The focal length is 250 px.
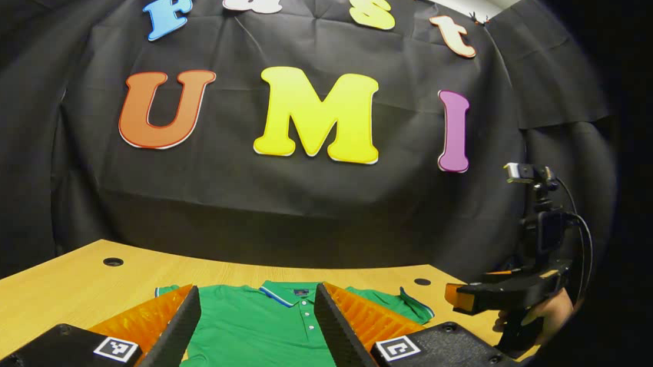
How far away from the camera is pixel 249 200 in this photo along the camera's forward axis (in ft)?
1.933

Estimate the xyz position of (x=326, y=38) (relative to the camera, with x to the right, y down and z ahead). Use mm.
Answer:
(36, -537, 679)

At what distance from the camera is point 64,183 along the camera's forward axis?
1.409 ft

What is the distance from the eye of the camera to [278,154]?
619 mm

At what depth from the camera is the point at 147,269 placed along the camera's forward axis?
412 millimetres

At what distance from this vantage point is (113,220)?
49.8cm

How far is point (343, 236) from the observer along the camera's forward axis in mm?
651

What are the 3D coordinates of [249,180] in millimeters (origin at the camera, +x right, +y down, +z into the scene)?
(-193, -8, 595)

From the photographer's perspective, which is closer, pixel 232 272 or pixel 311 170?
pixel 232 272

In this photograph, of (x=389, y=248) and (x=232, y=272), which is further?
(x=389, y=248)

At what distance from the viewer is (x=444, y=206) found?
27.95 inches

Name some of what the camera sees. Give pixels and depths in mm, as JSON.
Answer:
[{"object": "shirt", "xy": [258, 360], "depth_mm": 235}]

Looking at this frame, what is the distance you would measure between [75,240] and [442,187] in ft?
3.850

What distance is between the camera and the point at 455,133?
0.688m

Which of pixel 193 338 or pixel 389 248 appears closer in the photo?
pixel 193 338

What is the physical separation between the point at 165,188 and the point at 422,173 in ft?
2.326

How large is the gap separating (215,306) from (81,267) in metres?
0.323

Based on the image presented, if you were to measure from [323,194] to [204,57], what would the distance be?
598 mm
